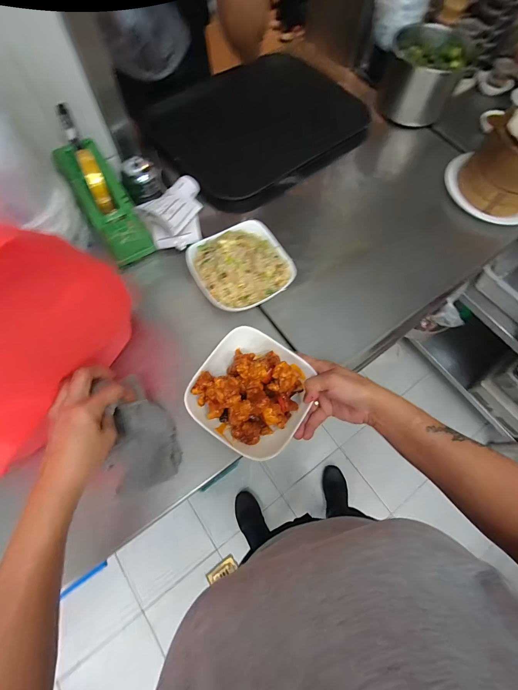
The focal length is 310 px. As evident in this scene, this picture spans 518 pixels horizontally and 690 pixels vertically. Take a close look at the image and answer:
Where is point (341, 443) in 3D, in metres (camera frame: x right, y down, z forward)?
(0.345, 0.414, 1.287)

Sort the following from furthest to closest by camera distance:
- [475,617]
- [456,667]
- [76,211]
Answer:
[76,211]
[475,617]
[456,667]

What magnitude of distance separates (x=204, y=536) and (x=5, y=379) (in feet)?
3.700

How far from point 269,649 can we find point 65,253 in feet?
1.279

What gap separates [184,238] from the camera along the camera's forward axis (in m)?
0.537

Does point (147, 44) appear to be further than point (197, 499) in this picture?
No

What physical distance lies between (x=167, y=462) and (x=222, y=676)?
10.25 inches

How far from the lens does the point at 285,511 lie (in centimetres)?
120.0

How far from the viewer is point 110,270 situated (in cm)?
38.9

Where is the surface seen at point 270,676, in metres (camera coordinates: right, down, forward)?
(0.006, 0.186, 0.172)

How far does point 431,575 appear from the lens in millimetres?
205

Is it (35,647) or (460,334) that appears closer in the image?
(35,647)

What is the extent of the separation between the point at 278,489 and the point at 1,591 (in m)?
1.074

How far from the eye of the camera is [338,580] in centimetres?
21.4

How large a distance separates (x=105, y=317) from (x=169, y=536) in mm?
1093

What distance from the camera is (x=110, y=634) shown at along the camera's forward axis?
3.456 ft

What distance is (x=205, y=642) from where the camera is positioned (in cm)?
19.8

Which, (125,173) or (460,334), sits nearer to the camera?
(125,173)

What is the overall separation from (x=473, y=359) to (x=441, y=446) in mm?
963

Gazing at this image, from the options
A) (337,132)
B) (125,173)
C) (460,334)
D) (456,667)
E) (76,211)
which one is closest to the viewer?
(456,667)

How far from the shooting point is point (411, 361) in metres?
1.462

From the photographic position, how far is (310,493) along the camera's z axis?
1223 mm

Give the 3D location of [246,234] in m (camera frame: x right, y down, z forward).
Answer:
(-0.021, -0.185, 0.513)
